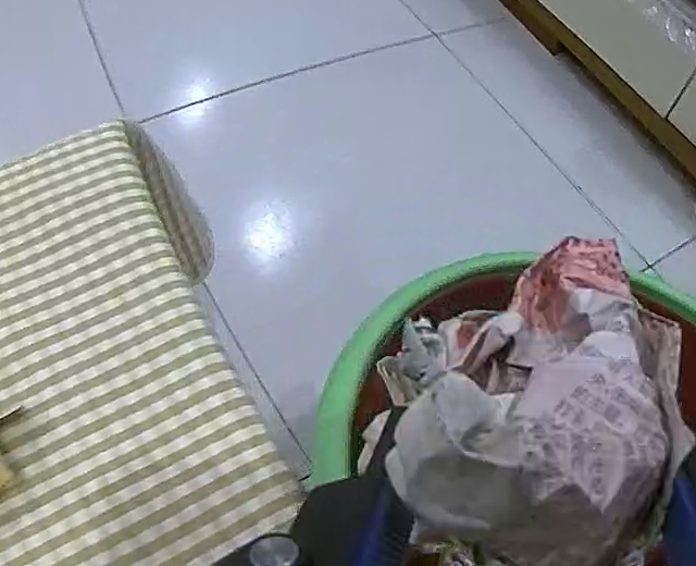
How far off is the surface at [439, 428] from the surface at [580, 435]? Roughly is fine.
approx. 1in

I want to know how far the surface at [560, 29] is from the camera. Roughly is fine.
approx. 46in

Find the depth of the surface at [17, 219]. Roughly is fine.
approx. 14in

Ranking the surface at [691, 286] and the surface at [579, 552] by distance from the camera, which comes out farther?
the surface at [691, 286]

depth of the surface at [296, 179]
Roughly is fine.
approx. 39in

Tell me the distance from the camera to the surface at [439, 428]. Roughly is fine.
approx. 4in

